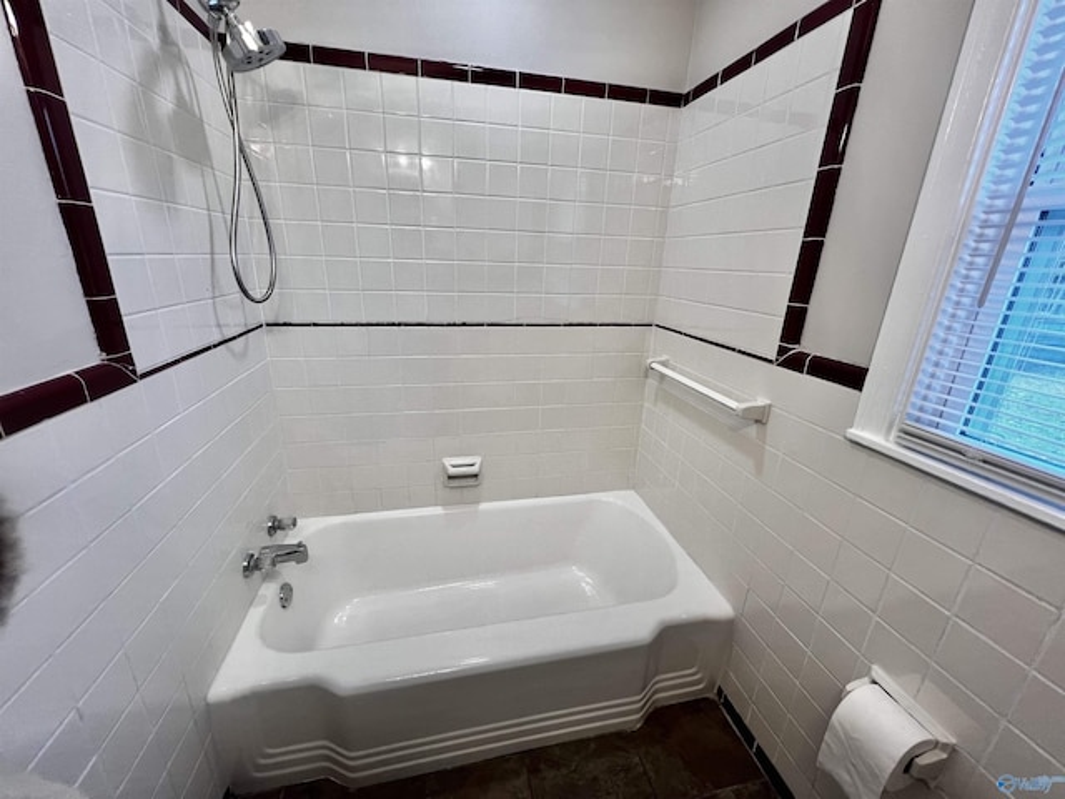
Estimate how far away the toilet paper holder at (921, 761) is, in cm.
72.8
